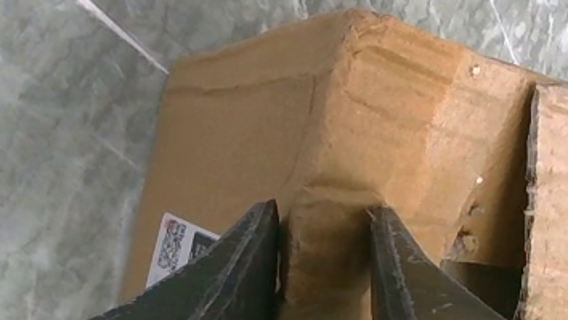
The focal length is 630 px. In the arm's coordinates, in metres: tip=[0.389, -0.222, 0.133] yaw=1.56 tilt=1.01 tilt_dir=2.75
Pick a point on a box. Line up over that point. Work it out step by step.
Box: at (336, 116)
Spot straight below the gripper: (324, 220)
Error right in the picture ~ -0.006 m
Error up in the picture ~ 0.024 m
Picture right, in the arm's axes = (cos(yaw), sin(yaw)) = (cos(1.56), sin(1.56)) = (0.011, 1.000)
Picture up, in the arm's axes = (-sin(yaw), cos(yaw)) = (-1.000, 0.011)
Move = error right * picture right + error up * picture up = -0.006 * (0.011, 1.000) + 0.024 * (-1.000, 0.011) = (-0.024, -0.006) m
New position = tip + move = (0.389, -0.222) + (-0.024, -0.006) = (0.365, -0.228) m
Distance to move = sqrt((-0.024)**2 + (-0.006)**2) = 0.025 m
Lined up before moving (within 0.02 m)? 0.025 >= 0.02, so no
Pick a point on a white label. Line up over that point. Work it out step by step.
White label: at (182, 242)
Spot straight below the gripper: (324, 220)
Error right in the picture ~ -0.018 m
Error up in the picture ~ -0.011 m
Picture right, in the arm's axes = (cos(yaw), sin(yaw)) = (cos(1.56), sin(1.56)) = (0.011, 1.000)
Picture up, in the arm's axes = (-sin(yaw), cos(yaw)) = (-1.000, 0.011)
Move = error right * picture right + error up * picture up = -0.018 * (0.011, 1.000) + (-0.011) * (-1.000, 0.011) = (0.011, -0.018) m
New position = tip + move = (0.389, -0.222) + (0.011, -0.018) = (0.400, -0.240) m
Distance to move = sqrt(0.011**2 + (-0.018)**2) = 0.021 m
Lined up before moving (within 0.02 m)? 0.021 >= 0.02, so no
